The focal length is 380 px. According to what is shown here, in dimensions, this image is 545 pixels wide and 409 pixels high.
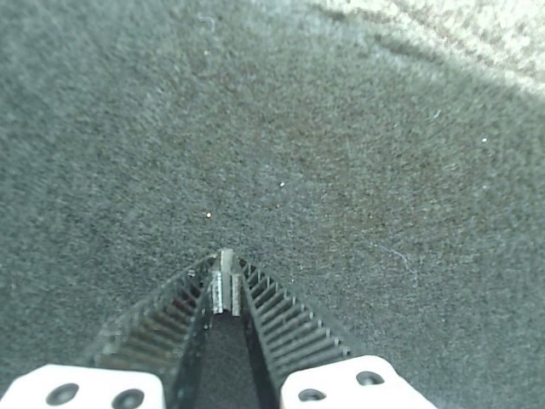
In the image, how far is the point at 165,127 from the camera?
14.5 cm

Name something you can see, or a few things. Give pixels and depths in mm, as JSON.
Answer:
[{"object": "dark table cloth", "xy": [341, 128], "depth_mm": 146}]

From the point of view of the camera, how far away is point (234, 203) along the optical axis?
5.78 inches

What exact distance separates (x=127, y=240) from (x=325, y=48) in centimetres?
10.4

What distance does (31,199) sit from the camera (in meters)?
0.147

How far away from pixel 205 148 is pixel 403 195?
0.078 metres

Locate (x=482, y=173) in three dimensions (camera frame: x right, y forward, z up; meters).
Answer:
(0.082, 0.151, 0.011)

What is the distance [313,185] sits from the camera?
0.482 ft

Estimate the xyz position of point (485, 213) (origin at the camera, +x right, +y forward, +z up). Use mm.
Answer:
(84, 152, -5)

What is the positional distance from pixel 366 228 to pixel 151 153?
8.8 cm

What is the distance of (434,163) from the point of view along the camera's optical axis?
0.492 ft

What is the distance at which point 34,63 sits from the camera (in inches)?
5.64

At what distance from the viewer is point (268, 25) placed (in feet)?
0.457

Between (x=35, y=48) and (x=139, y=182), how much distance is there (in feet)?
0.204

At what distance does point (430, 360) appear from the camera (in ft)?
0.512
